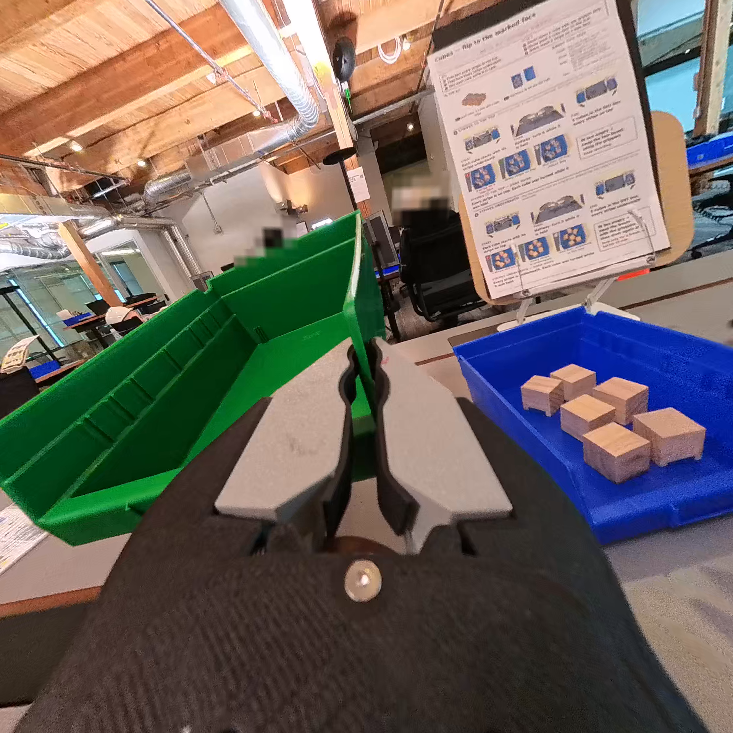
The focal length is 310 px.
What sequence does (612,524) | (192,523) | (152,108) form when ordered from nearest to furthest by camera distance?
(192,523) < (612,524) < (152,108)

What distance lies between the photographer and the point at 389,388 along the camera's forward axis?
0.325 feet

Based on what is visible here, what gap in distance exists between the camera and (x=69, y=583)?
1.435ft

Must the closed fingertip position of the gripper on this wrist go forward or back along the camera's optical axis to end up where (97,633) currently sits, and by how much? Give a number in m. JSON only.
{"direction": "back", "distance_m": 0.106}

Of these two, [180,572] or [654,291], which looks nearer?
[180,572]

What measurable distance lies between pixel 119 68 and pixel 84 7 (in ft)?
4.432

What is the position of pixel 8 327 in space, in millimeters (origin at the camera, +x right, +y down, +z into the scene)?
(-5599, -613, 4816)

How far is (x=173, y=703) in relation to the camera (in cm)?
3.8

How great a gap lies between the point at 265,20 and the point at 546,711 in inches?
146.35

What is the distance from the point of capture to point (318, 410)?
9.0cm

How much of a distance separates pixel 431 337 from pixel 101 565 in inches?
30.73

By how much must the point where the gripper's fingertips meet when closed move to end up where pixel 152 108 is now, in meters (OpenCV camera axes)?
(-2.930, -3.524, 4.067)

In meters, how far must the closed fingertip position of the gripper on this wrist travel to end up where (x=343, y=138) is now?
5.365

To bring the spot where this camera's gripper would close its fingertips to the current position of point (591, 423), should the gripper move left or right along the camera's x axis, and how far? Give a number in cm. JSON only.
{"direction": "right", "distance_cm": 25.7}

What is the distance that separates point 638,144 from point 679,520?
0.563 m

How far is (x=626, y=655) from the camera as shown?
0.045 meters

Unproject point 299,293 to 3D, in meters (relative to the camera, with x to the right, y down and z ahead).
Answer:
(-0.076, -0.084, 0.352)

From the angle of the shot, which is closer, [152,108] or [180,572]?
[180,572]

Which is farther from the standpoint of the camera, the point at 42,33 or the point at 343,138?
the point at 343,138

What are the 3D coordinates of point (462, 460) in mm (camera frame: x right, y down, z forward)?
(23, 23, 75)

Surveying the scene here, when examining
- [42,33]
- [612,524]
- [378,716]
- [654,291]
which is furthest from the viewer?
[42,33]

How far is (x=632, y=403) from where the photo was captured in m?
0.366

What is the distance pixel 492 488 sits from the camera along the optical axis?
0.225ft

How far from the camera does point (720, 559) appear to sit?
9.40 inches

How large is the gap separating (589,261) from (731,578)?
459 millimetres

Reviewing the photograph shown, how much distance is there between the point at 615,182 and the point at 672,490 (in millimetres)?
500

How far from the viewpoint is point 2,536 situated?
1.981ft
